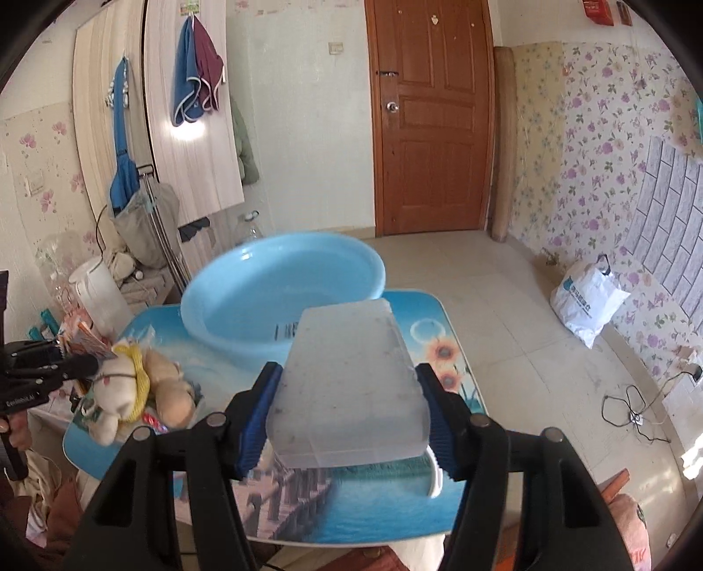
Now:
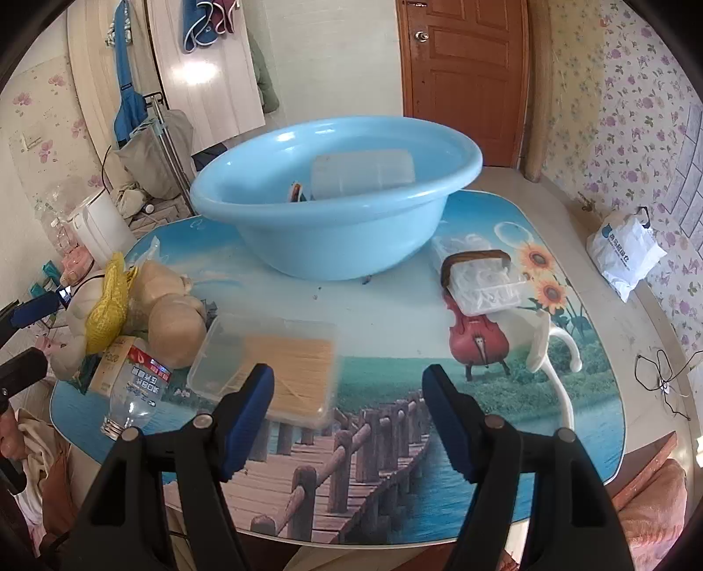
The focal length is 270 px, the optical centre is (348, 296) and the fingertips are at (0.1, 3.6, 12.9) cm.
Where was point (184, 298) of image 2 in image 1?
[179, 383]
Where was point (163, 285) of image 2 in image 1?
[163, 371]
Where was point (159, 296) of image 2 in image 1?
[161, 379]
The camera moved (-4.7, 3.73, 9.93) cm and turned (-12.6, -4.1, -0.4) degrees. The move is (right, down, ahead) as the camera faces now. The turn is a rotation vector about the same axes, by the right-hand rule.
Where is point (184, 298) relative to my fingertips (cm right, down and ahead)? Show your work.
Match in image 1: (179, 383)
Lens distortion: too large to triangulate
Depth by eye ≈ 17.1 cm
Right of the camera ≈ -11.9 cm
Down from the camera ≈ 0.2 cm
Offset = (right, down, depth) − fingertips = (-11.9, 0.2, 17.1) − (0.1, 3.6, 12.9) = (-12.0, -3.4, 4.2) cm
Is that point where the fingertips would close? no
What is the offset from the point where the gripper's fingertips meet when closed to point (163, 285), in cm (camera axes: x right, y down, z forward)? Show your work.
Match in image 1: (163, 371)
Lens distortion: too large to triangulate
Depth by eye ≈ 18.1 cm
Right of the camera ≈ -14.9 cm
Down from the camera ≈ -0.9 cm
Offset = (right, down, depth) − fingertips = (-14.9, -0.9, 18.1) − (0.1, 3.6, 12.9) = (-15.0, -4.5, 5.2) cm
Is that point where the fingertips would close? no
